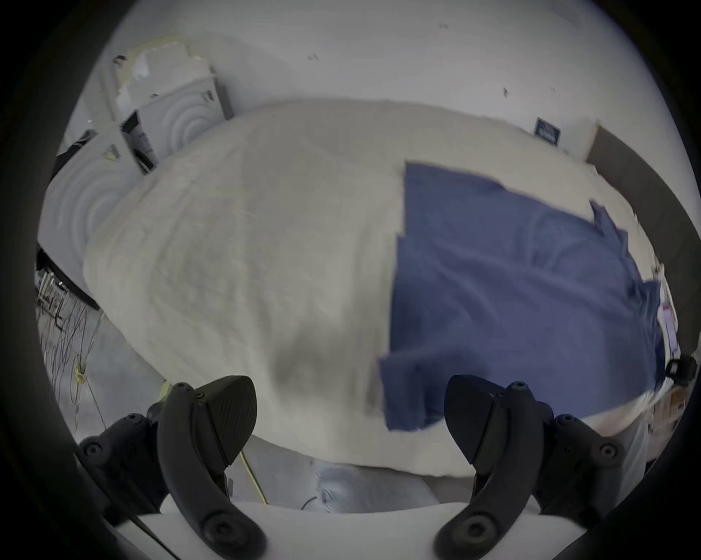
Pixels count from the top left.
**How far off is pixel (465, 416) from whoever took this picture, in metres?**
The camera depth at pixel (465, 416) is 0.069 m.

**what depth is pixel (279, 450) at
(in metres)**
Pixel (279, 450) sits 0.120 m from the camera.

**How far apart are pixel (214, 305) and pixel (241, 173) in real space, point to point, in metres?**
From pixel (214, 305) to pixel (241, 173) it is 0.267 m.

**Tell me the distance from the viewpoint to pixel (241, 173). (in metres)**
In camera coordinates, pixel (241, 173) has a depth of 0.314 m.

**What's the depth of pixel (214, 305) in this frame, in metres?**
The estimated depth of pixel (214, 305) from the camera is 0.180 m.

